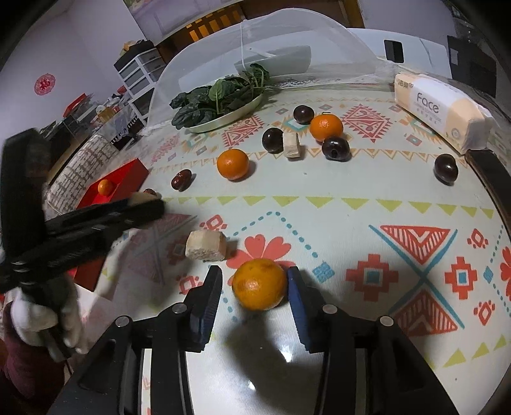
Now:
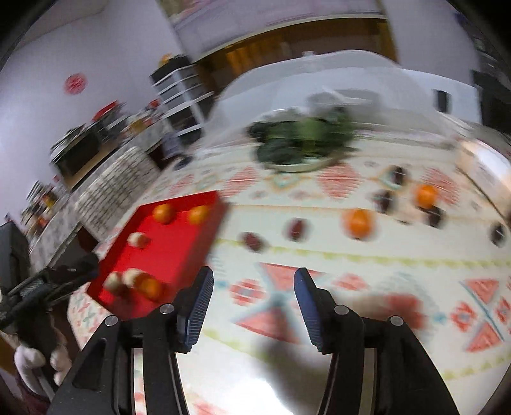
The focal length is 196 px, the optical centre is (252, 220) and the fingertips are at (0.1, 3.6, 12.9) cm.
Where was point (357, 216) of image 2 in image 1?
[227, 156]
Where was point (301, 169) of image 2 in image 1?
[210, 127]
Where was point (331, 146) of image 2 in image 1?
[240, 101]
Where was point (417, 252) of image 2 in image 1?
[298, 188]
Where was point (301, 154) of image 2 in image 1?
[212, 114]
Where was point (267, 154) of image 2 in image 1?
[176, 119]
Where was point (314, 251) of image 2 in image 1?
[190, 197]
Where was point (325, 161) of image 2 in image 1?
[233, 115]
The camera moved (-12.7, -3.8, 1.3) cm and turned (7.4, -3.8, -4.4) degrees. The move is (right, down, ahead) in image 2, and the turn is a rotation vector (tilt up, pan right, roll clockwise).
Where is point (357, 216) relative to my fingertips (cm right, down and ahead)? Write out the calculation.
In image 1: (227, 156)
Lens distortion: too large to triangulate
Depth by eye ≈ 19.2 cm
Right of the camera ≈ 11.4 cm
Down from the camera ≈ -0.4 cm
From the fingertips = (right, down, depth) − fingertips = (11.4, -0.4, 19.2) − (0.1, 3.6, 12.9) = (11.3, -4.0, 6.3) cm
Between the fingers? no
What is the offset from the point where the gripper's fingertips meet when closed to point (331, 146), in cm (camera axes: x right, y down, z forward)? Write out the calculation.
In image 1: (240, 101)
Lens distortion: too large to triangulate
Depth by eye ≈ 29.1 cm
Right of the camera ≈ 13.1 cm
Down from the camera ≈ -12.3 cm
From the fingertips = (right, down, depth) − fingertips = (13.1, -12.3, 29.1) − (0.1, 3.6, 12.9) = (13.0, -15.9, 16.2) cm
Between the fingers? no
